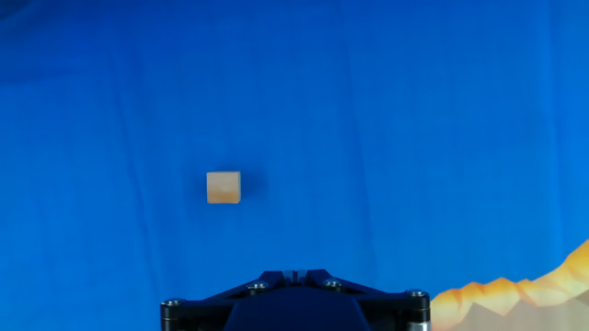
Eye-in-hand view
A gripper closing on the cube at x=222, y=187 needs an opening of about 3.3 cm.
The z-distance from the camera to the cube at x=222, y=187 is 41.1 cm.
